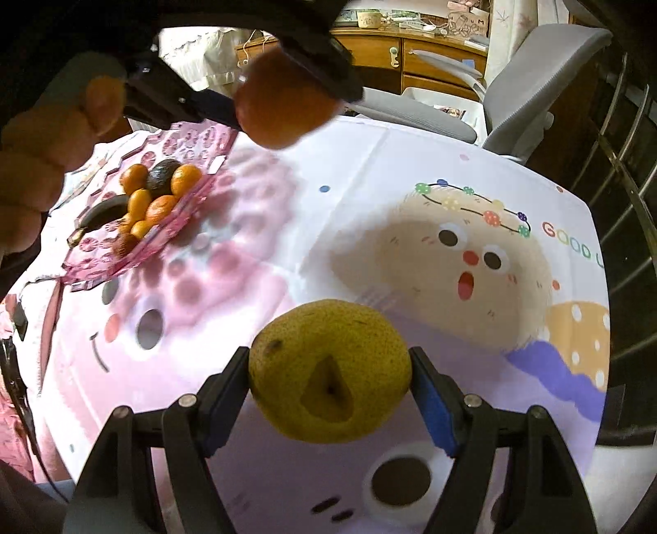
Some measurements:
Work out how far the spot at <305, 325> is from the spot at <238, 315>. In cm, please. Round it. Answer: ~11cm
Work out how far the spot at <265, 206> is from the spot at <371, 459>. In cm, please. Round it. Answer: ~24cm
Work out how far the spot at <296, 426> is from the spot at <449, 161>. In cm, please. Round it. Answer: ~30cm
